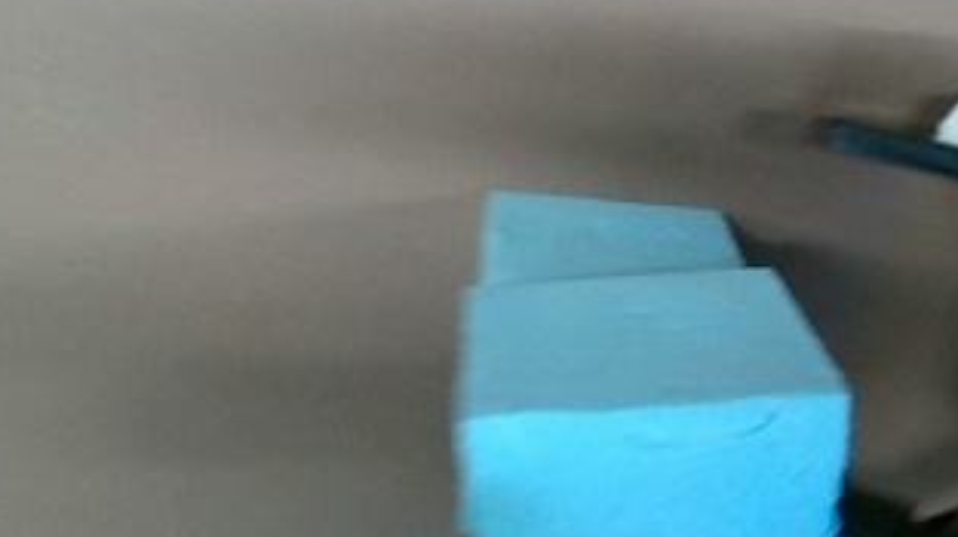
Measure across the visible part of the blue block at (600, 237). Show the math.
Real size: about 6.0 cm
Edges: (483, 237), (732, 237)
Size in pixels = 732 - 483 = 249 px
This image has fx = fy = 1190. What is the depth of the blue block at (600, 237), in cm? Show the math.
Distance from the camera = focal length * real size / size in pixels = 1190 * 6.0 / 249 = 28.7 cm
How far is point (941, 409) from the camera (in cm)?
32.5
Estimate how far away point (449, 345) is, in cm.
31.1
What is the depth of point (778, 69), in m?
0.293
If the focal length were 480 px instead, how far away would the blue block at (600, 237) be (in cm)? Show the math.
Distance from the camera = focal length * real size / size in pixels = 480 * 6.0 / 249 = 11.6 cm
